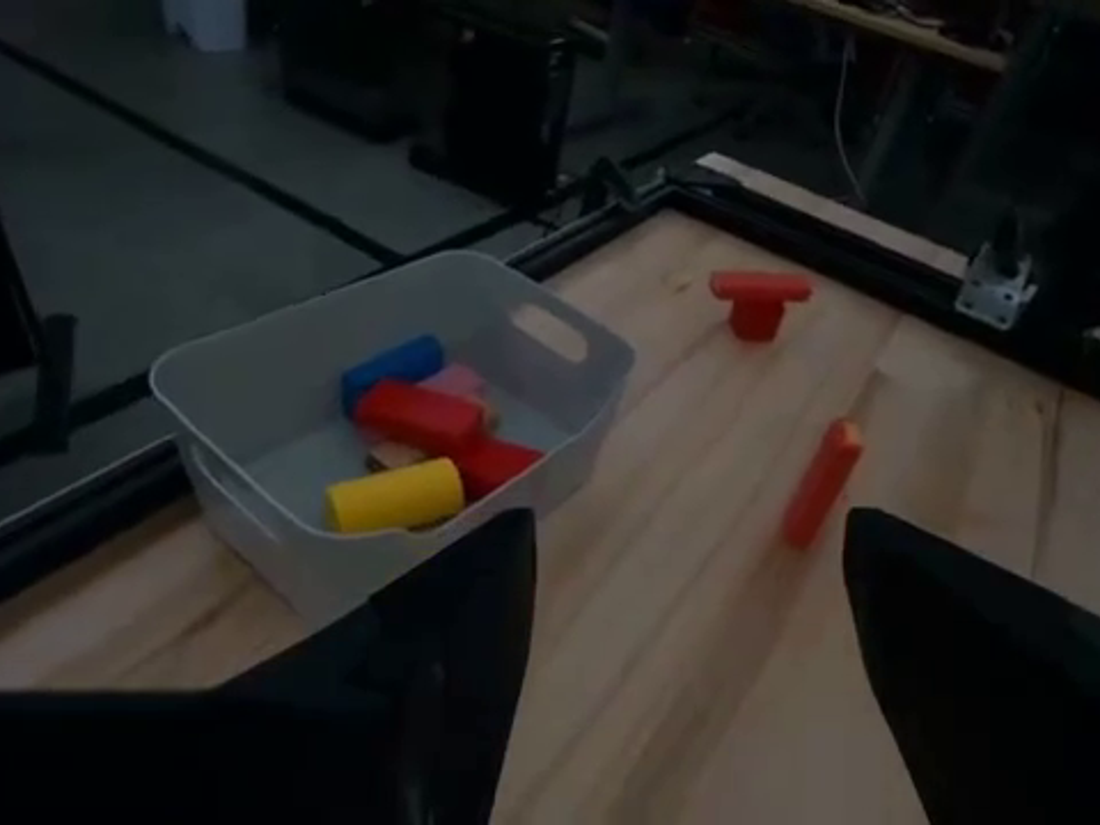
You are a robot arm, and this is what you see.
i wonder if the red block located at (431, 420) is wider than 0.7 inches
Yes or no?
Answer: yes
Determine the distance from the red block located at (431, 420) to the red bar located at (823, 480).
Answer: Somewhere around 8 inches.
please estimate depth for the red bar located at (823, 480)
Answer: About 15 inches.
